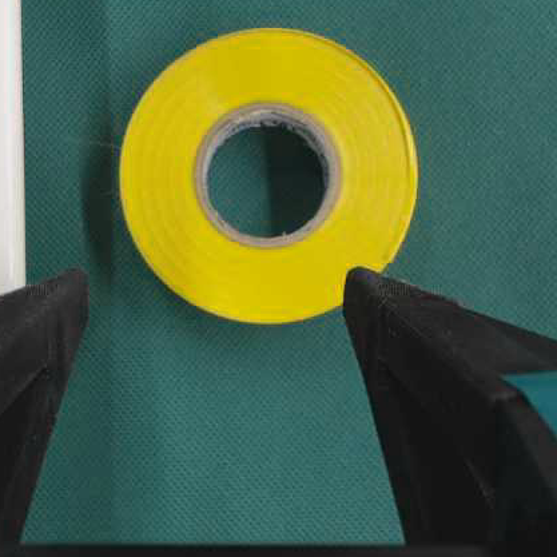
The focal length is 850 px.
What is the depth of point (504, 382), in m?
0.101
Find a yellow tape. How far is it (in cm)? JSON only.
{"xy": [254, 76], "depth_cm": 21.0}
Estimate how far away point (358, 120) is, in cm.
20.8
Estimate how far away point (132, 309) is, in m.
0.228
